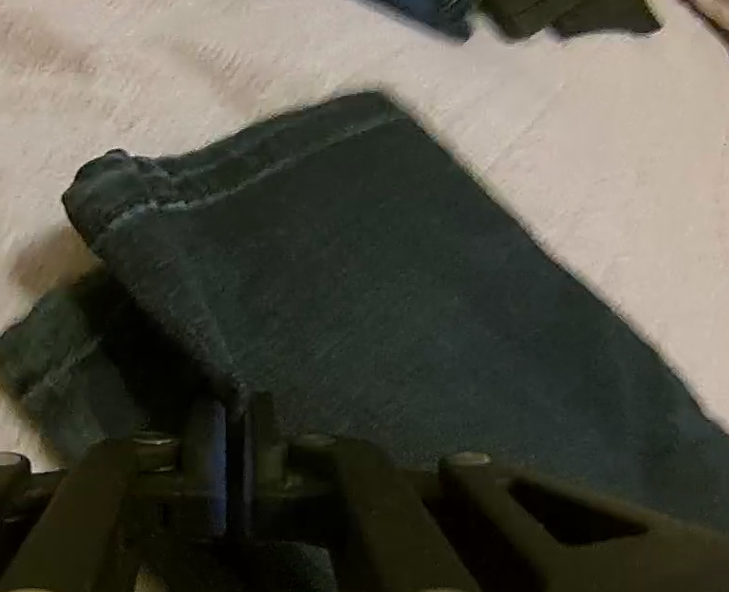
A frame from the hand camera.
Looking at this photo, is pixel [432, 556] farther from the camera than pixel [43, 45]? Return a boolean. False
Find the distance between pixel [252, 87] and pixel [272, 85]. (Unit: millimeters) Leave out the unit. 11
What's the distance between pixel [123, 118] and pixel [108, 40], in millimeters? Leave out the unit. 49
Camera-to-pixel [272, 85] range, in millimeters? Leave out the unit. 302
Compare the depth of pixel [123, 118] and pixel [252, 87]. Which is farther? pixel [252, 87]
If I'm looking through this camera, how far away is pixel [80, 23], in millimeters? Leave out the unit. 270
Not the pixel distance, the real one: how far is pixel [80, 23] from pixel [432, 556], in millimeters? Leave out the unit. 276
